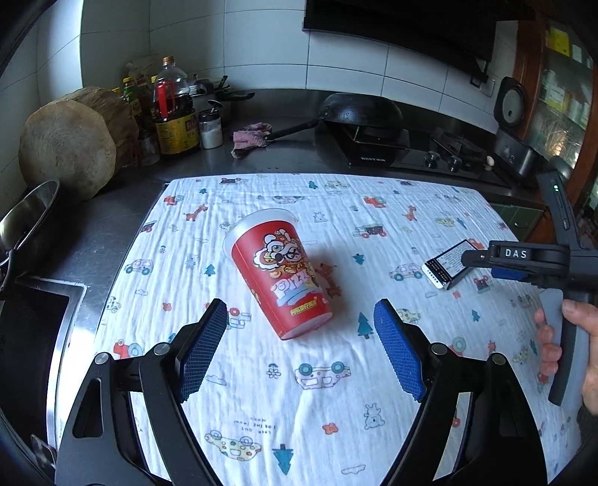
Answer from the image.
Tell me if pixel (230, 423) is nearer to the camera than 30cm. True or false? true
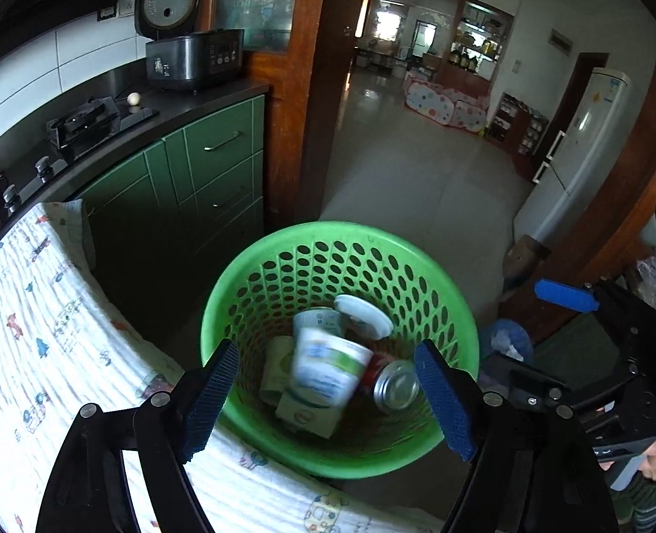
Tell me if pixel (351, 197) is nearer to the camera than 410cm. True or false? true
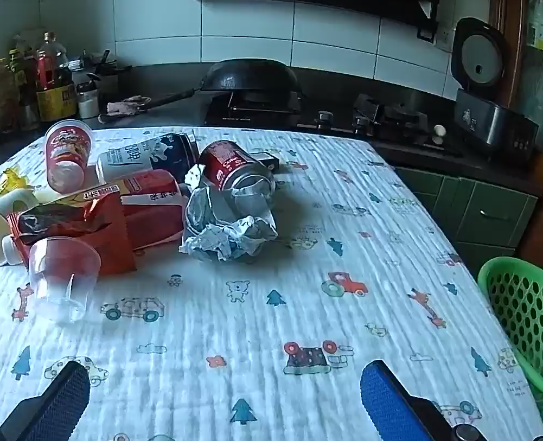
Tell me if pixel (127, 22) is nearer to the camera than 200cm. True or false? true
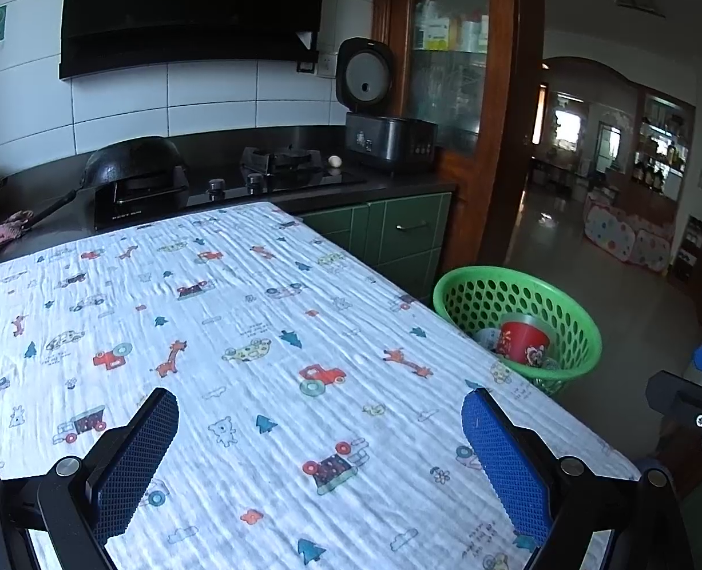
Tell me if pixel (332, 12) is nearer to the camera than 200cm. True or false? true
